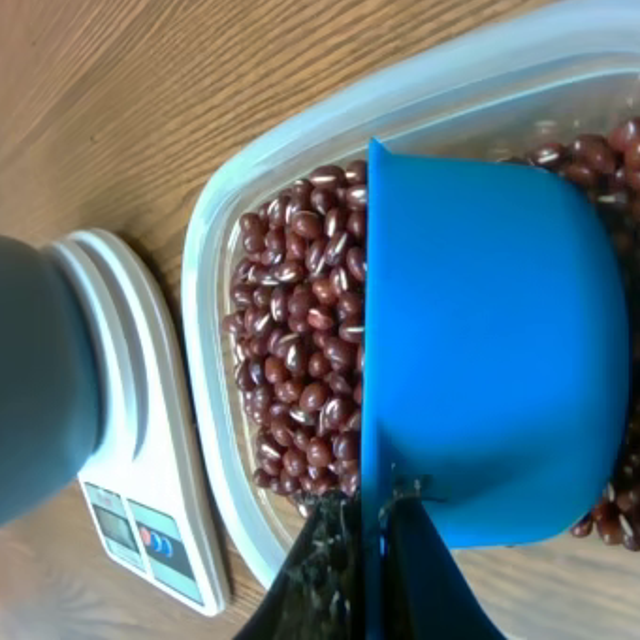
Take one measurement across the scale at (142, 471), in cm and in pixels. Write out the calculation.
Real span: about 21.9 cm
Edges: (92, 230), (165, 592)
Span in pixels = sqrt((165 - 92)^2 + (592 - 230)^2) = 369 px
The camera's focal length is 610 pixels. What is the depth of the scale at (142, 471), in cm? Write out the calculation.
Depth = focal length * real span / span in pixels = 610 * 21.9 / 369 = 36.2 cm
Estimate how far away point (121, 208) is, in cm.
35.8
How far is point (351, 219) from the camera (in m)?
0.131
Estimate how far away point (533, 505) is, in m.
0.102
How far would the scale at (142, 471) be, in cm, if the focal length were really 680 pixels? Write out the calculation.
Depth = focal length * real span / span in pixels = 680 * 21.9 / 369 = 40.4 cm
